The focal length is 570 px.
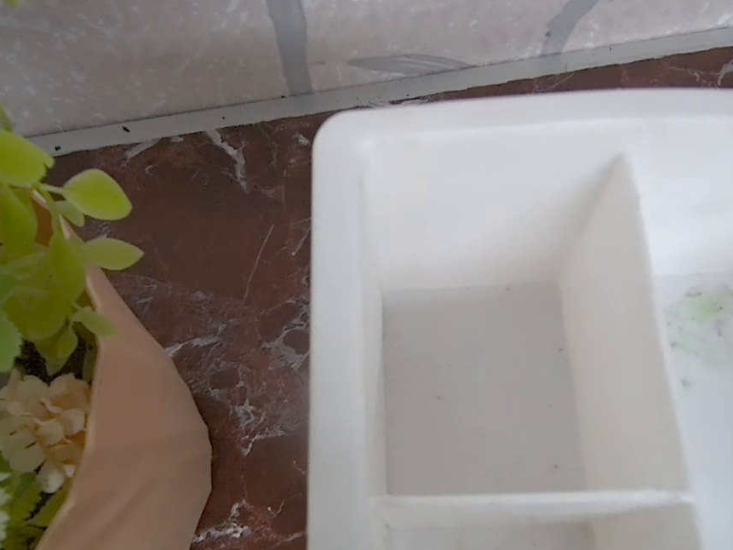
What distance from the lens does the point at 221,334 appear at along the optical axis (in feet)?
1.275

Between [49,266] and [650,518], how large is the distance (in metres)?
0.164

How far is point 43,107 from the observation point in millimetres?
476

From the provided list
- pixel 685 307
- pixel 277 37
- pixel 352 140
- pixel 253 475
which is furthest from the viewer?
pixel 277 37

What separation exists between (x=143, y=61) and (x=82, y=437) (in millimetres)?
339

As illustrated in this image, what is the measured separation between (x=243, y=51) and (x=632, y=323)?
39.4 cm

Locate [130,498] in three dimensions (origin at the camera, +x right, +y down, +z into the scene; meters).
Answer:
(-0.091, 0.081, 0.212)

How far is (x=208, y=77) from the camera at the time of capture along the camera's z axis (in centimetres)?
46.9

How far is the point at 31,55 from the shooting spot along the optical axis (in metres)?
0.434

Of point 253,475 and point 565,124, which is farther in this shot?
point 253,475

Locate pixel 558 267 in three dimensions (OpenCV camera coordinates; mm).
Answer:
(54, -1, 165)

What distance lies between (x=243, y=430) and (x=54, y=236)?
22.6 cm

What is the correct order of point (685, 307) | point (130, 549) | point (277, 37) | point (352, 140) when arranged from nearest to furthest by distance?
point (352, 140) → point (685, 307) → point (130, 549) → point (277, 37)

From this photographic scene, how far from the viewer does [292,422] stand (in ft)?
1.180

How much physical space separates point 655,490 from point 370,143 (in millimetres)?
89

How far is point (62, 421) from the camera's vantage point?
0.185 metres

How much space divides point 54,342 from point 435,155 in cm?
14.6

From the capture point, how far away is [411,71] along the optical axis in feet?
1.590

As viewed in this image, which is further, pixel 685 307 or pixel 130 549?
pixel 130 549

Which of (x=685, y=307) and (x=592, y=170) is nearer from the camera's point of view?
(x=592, y=170)

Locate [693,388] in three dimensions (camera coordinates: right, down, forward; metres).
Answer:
(0.091, 0.030, 0.161)

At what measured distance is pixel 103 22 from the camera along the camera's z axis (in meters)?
0.419

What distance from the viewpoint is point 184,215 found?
431mm
